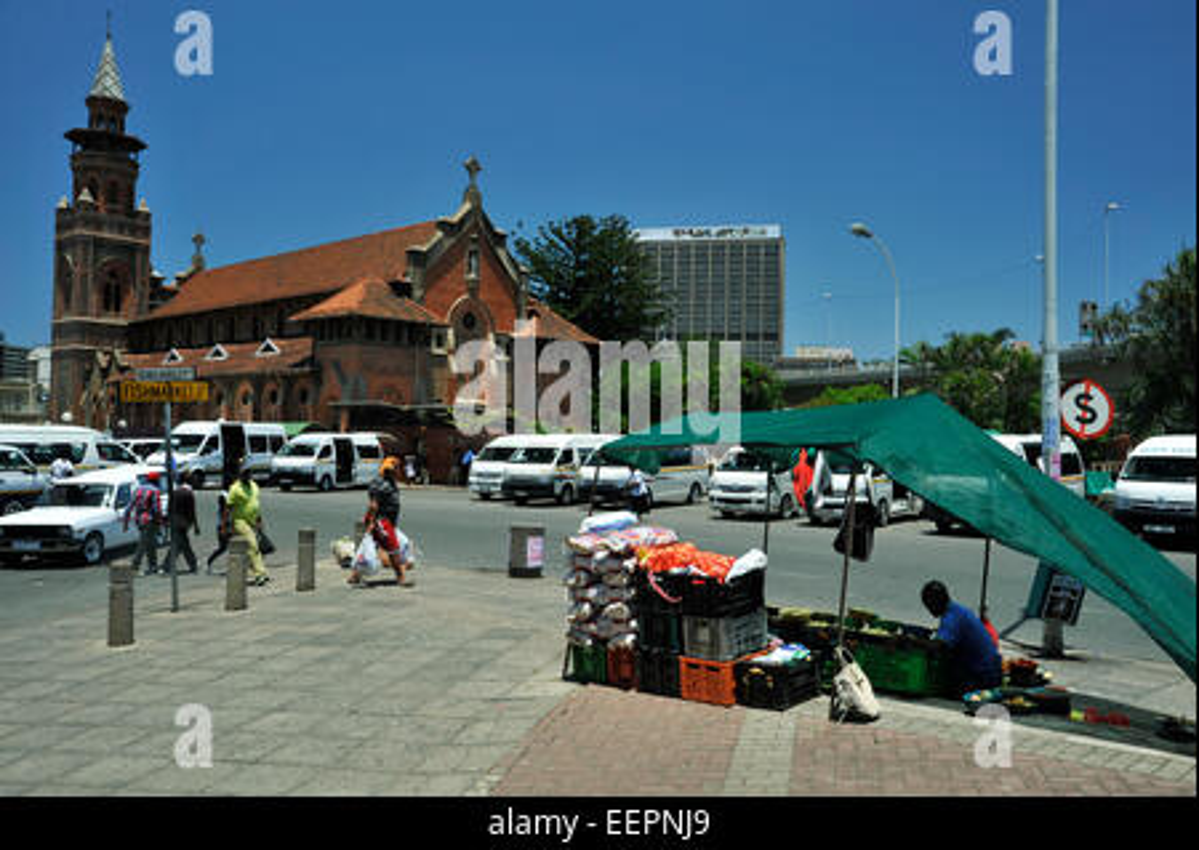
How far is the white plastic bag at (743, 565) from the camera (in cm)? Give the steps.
Edge pixels: (727, 573), (767, 559)
Actual size ≈ 34.7 cm
Size in the image = √((767 − 727)² + (573 − 559)²) = 42 px
Focal length ≈ 920 px
Depth = focal length × actual size / size in the image = 920 × 34.7 / 42 = 760.1 cm
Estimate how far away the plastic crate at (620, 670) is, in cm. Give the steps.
Edge pixels: (622, 646), (622, 689)
Actual size ≈ 36.9 cm
Size in the image = 689 − 646 = 43 px
Depth = focal length × actual size / size in the image = 920 × 36.9 / 43 = 789.5 cm
